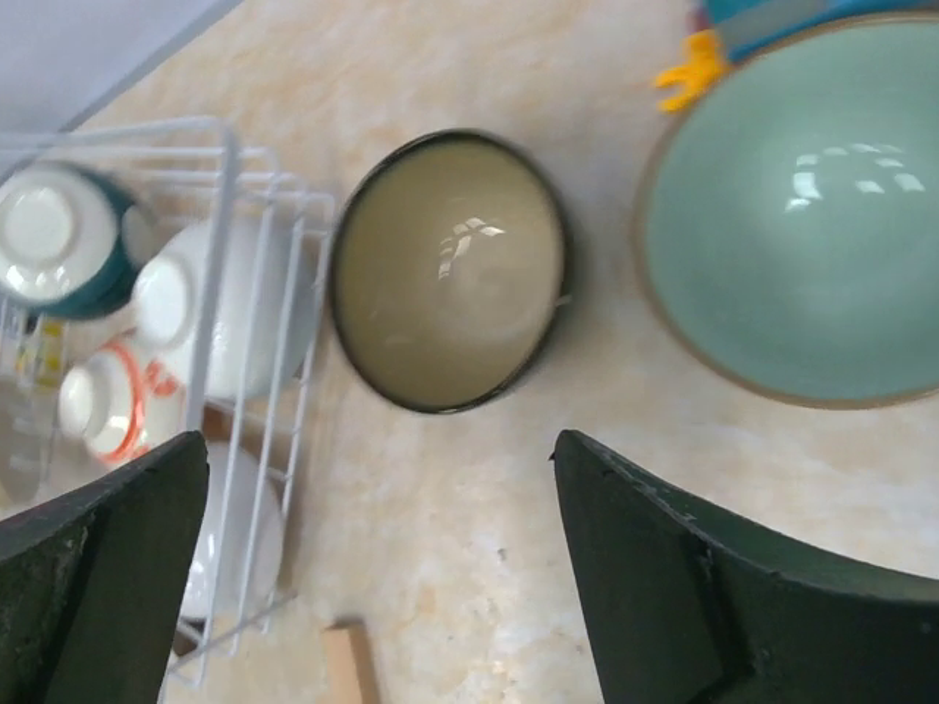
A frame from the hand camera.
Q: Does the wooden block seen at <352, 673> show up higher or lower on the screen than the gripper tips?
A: lower
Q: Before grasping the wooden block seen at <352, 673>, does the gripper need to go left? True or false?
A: true
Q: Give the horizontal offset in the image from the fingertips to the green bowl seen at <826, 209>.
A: right: 6.2 inches
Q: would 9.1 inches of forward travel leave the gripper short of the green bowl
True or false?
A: false
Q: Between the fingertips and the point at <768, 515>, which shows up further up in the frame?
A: the fingertips
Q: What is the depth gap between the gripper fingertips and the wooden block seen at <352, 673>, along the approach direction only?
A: 0.6 inches
